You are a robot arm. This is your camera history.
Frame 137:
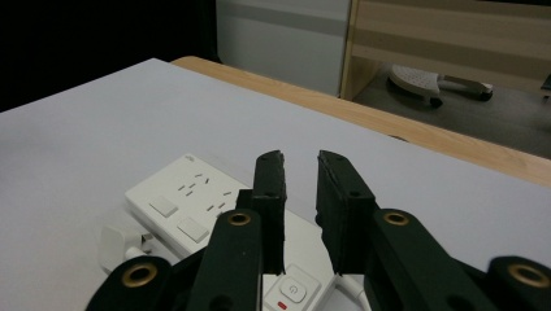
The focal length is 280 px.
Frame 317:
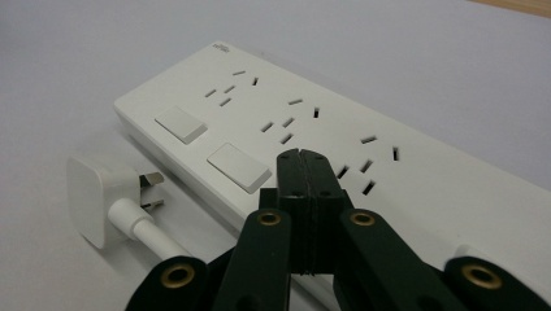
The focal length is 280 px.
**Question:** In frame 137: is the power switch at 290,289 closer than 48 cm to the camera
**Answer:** Yes.

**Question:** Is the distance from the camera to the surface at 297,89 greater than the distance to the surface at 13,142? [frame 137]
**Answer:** Yes.

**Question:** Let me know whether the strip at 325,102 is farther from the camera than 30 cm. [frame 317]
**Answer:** No.

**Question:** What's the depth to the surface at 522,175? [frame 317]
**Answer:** Roughly 14.3 cm from the viewpoint.

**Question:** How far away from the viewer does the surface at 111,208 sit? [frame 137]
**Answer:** 30.1 cm.

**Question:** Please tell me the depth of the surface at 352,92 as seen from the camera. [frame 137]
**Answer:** It's 165.7 cm away.

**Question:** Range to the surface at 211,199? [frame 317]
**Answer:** 13.1 cm, roughly.

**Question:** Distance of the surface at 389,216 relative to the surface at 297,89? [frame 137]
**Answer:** Looks like 51.2 cm.

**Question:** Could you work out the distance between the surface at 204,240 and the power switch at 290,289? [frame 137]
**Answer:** About 8.3 cm.

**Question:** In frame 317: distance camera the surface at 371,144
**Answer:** I'd estimate 13.0 cm.

